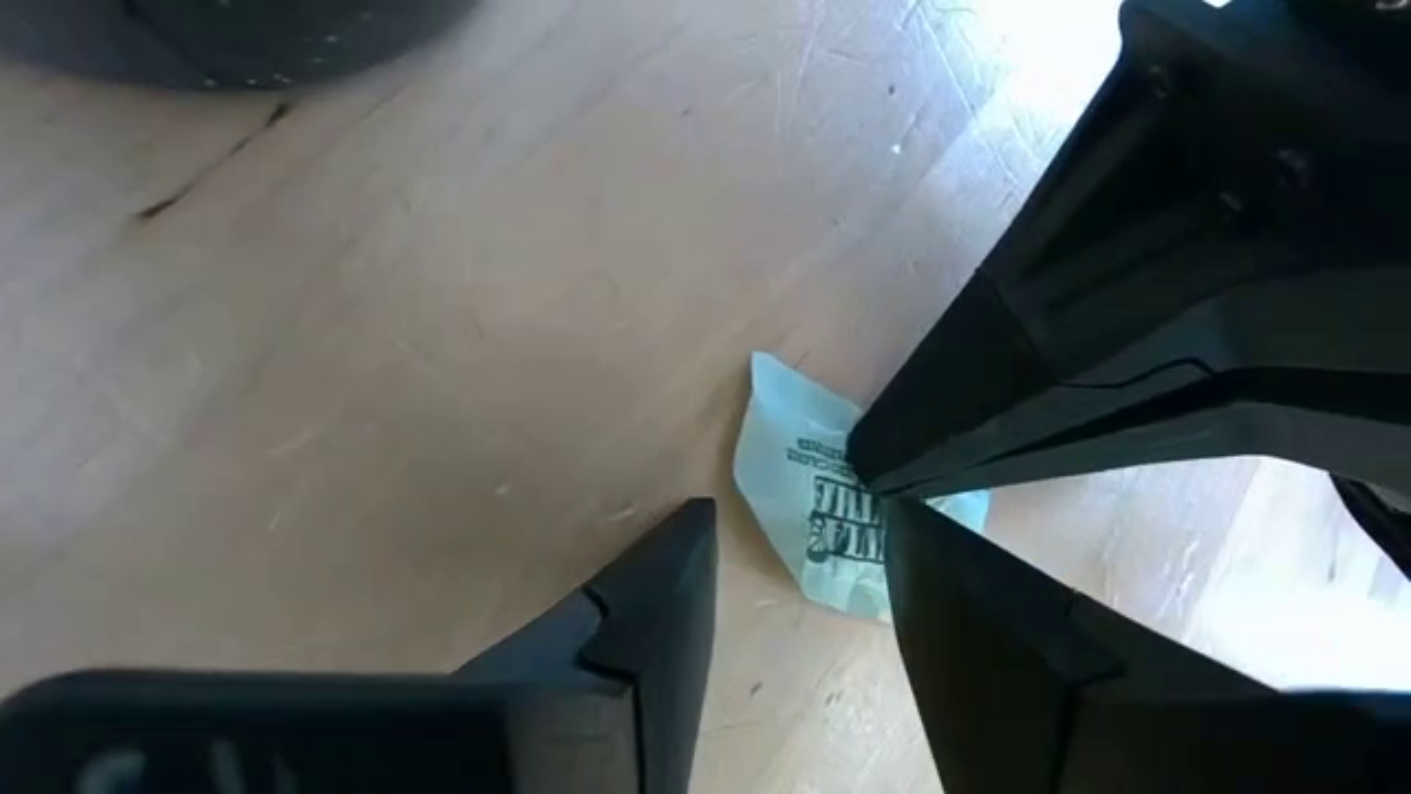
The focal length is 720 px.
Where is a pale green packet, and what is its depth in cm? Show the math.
Location: (816, 508)
Edge pixels: (780, 362), (832, 605)
Size in pixels = sqrt((832 - 780)^2 + (605 - 362)^2) = 249 px
True size: about 4.5 cm
Distance = focal length * true size / size in pixels = 720 * 4.5 / 249 = 13.0 cm
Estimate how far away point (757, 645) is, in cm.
12.3
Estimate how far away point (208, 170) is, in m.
0.082
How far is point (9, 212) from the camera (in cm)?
7.3
